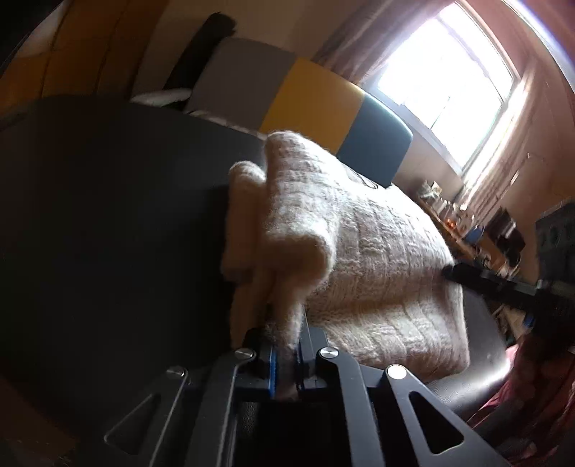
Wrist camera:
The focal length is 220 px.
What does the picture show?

A dark gripper is at a bunched-up cream fabric item on a black surface, with a bright window and a cluttered area behind.

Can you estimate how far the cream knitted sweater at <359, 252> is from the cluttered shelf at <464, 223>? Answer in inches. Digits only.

70.1

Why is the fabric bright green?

The fabric isn't green; it's cream or off-white.

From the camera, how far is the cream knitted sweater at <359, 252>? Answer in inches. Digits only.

4.8

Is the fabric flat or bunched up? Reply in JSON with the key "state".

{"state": "bunched up"}

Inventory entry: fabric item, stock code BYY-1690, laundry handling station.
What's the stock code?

BYY-1690

